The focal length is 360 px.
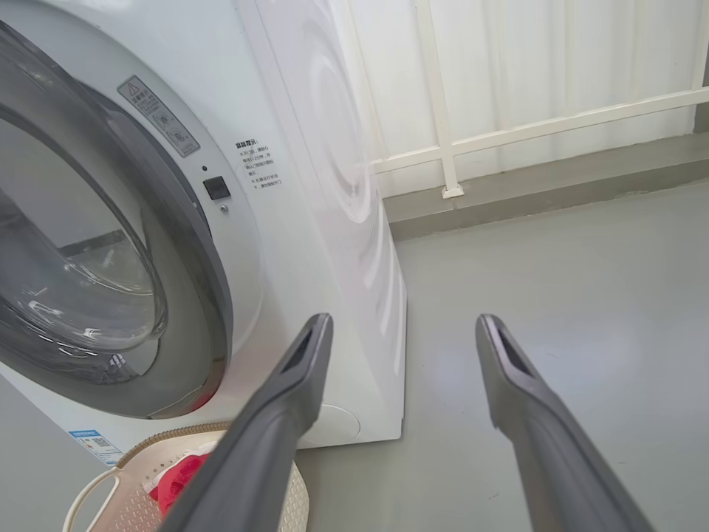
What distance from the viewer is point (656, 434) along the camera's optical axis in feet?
1.54

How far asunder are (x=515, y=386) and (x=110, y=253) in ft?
1.83

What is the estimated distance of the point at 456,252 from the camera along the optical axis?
1.12 m

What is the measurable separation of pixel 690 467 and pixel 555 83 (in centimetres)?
119.0

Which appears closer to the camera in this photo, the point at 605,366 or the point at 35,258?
the point at 35,258

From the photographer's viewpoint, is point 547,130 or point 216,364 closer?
point 216,364

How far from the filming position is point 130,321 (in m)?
0.52

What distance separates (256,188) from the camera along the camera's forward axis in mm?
391

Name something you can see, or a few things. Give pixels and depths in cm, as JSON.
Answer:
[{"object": "white railing", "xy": [584, 111], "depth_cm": 119.8}]

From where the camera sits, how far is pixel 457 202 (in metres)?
1.27

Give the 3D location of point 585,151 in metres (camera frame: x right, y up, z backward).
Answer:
(0.869, 0.438, -1.311)

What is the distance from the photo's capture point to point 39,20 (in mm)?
353

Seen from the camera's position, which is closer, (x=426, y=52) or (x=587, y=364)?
(x=587, y=364)

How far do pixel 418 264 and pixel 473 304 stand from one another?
11.14 inches

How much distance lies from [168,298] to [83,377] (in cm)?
22.4

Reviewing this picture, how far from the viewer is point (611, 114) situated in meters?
1.14

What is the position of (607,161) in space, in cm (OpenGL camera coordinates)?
(88.1, 36.9, -119.9)

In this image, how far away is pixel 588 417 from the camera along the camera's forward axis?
530 millimetres
